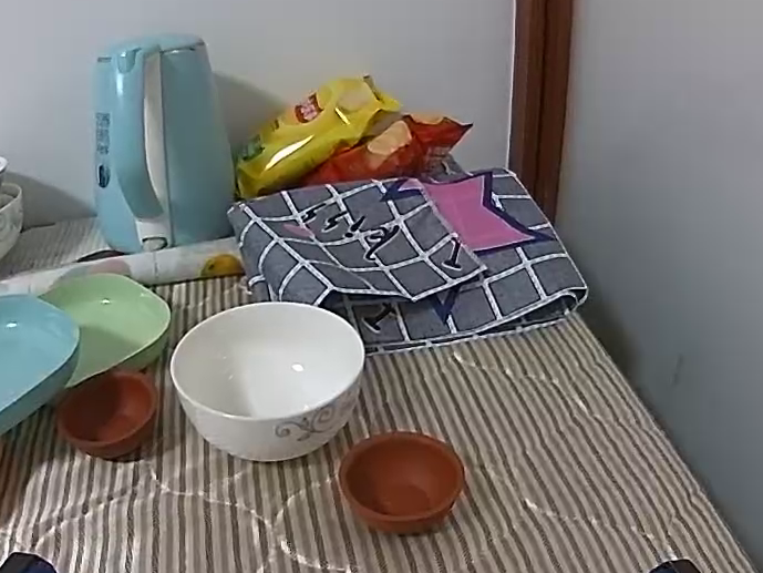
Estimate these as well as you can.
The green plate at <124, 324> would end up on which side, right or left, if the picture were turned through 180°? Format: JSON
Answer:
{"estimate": "right"}
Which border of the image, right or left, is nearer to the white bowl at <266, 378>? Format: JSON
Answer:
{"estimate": "left"}
